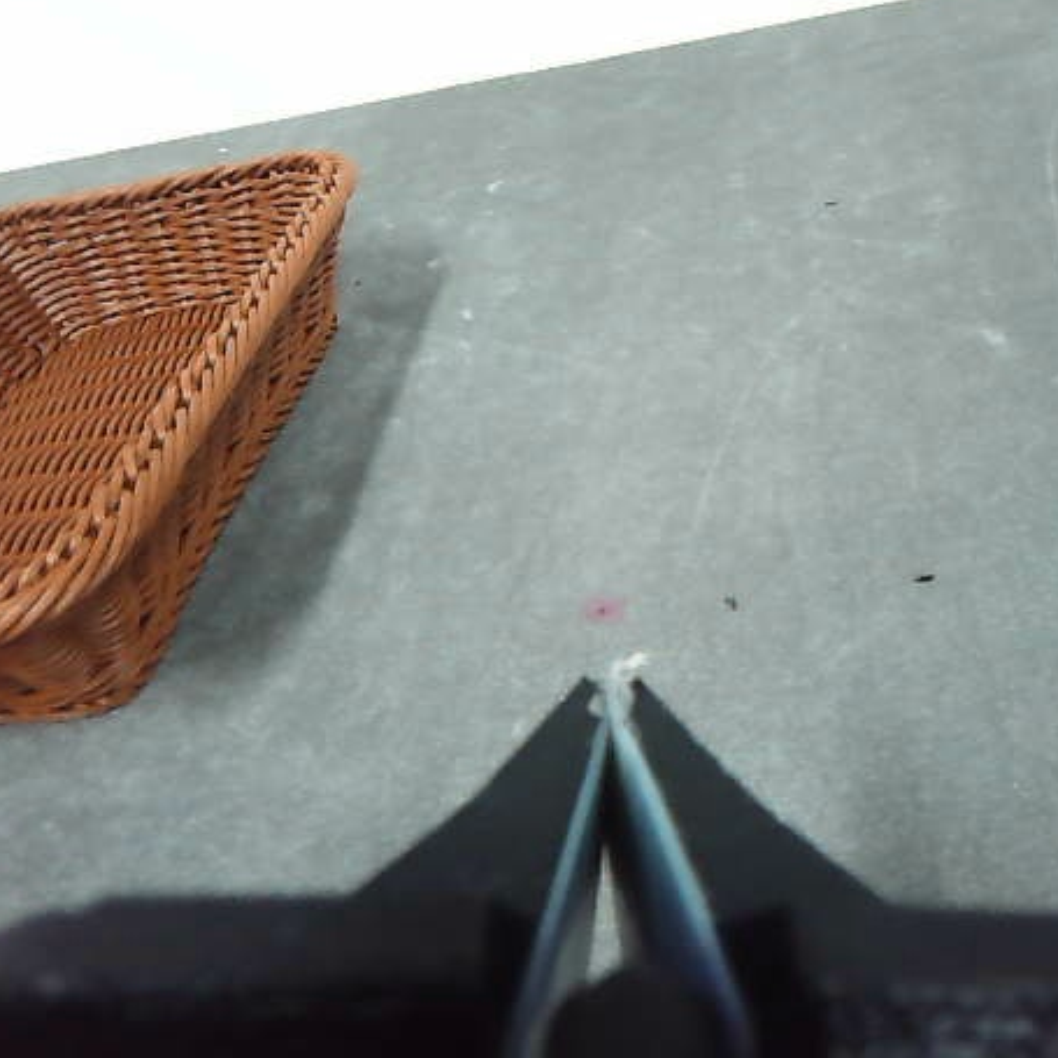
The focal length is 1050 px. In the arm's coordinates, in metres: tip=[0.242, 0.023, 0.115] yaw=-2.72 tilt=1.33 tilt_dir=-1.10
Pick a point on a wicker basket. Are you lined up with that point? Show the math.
Wicker basket: pixel (84, 366)
Going straight down, the gripper lands: below the picture
Gap right in the picture ~ -0.247 m
Gap up in the picture ~ 0.305 m
Picture right, in the arm's axes = (cos(yaw), sin(yaw)) = (cos(-2.72), sin(-2.72)) = (-0.912, -0.409)
Picture up, in the arm's axes = (-sin(yaw), cos(yaw)) = (0.409, -0.912)
Move = gap right * picture right + gap up * picture up = -0.247 * (-0.912, -0.409) + 0.305 * (0.409, -0.912) = (0.350, -0.177) m
New position = tip + move = (0.242, 0.023) + (0.350, -0.177) = (0.592, -0.154) m
Distance to move = sqrt(0.350**2 + (-0.177)**2) = 0.392 m
Lined up (within 0.02 m)? 0.392 >= 0.02, so no
